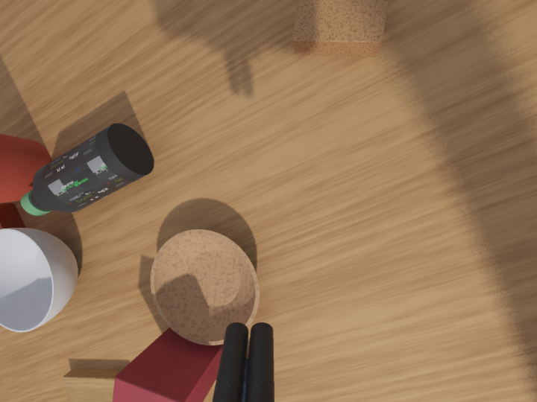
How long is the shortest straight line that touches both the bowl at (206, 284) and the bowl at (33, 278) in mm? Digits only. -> 104
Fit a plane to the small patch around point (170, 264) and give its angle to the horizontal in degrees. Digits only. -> 43
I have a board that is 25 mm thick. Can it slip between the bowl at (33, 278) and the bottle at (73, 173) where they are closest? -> no
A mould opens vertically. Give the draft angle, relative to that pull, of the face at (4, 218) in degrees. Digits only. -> 0
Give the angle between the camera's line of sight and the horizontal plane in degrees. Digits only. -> 76
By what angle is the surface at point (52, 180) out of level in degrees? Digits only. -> 2
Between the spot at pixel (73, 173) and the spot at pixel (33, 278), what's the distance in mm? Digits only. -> 197
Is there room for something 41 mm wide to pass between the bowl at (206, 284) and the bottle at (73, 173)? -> yes
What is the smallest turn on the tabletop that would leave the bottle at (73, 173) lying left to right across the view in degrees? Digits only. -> 24
